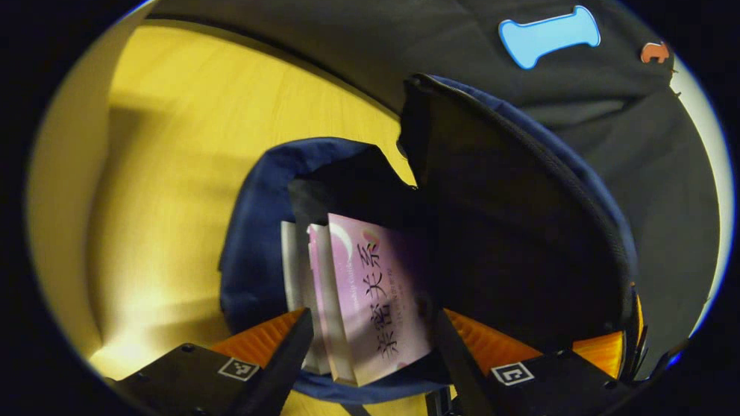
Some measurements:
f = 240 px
Query: How far from point 356,74 is point 495,354? Measure in cm.
Result: approx. 48.8 centimeters
Query: Of point 496,341 and point 503,88, which has the smaller depth?
Result: point 496,341
Query: Let me know the depth of point 495,354. Measure in cm.
Result: approx. 7.8 centimeters
Query: What's the z-distance of point 296,40 from the camera? Measure in cm.
Result: approx. 29.5 centimeters
Query: How far off is point 356,74 from whoever took this picture? Measure in cm.
Result: approx. 39.0 centimeters
Query: Report the depth value at point 307,48. Measure in cm.
Result: approx. 32.0 centimeters
Query: Can you tell how far point 345,80 is from the camera? Measure in cm.
Result: approx. 42.0 centimeters
